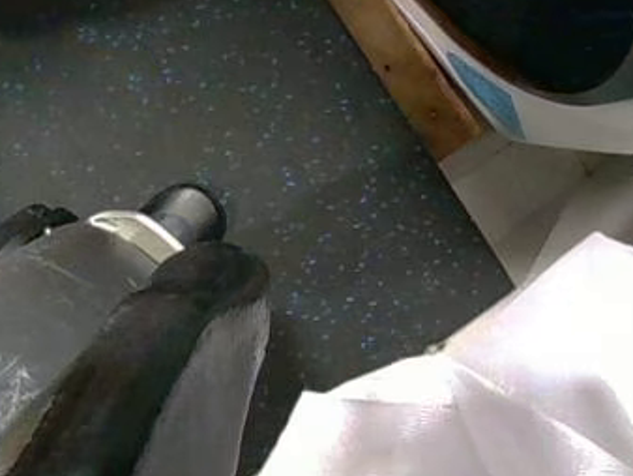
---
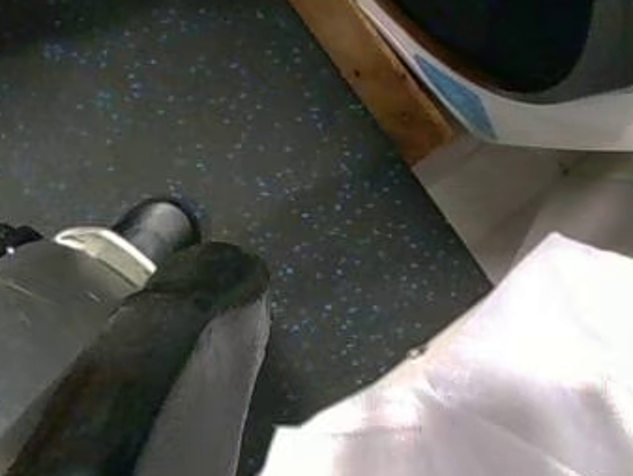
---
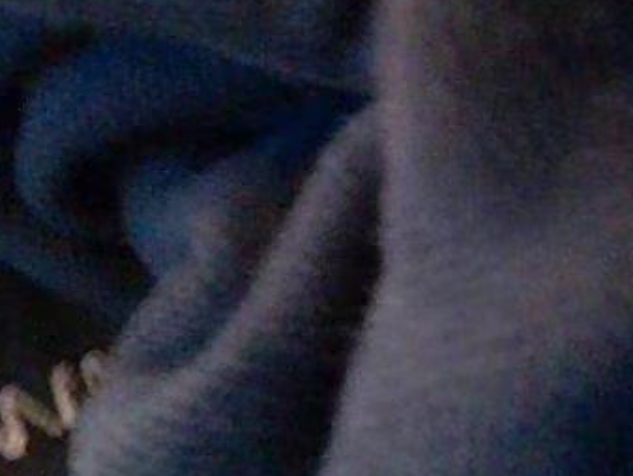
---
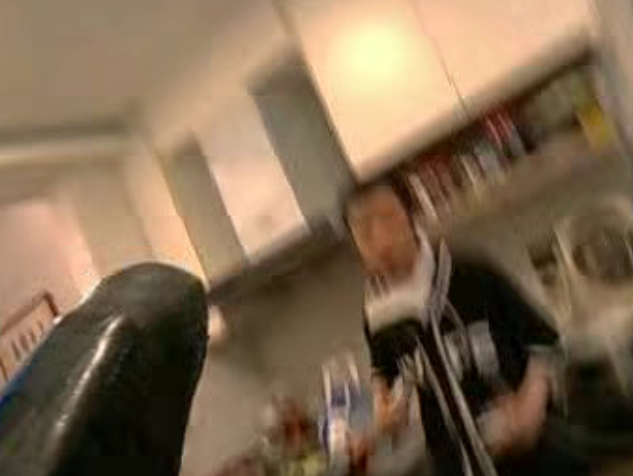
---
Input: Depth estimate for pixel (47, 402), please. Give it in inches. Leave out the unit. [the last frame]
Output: 2.7
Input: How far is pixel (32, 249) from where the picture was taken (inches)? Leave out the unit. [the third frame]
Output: 2.9
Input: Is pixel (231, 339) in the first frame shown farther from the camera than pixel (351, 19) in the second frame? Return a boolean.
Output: false
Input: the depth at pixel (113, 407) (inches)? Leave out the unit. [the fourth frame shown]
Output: 2.8
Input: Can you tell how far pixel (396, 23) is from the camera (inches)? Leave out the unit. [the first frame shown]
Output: 27.4
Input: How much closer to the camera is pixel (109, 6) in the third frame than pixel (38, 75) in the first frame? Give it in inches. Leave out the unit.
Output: 23.0
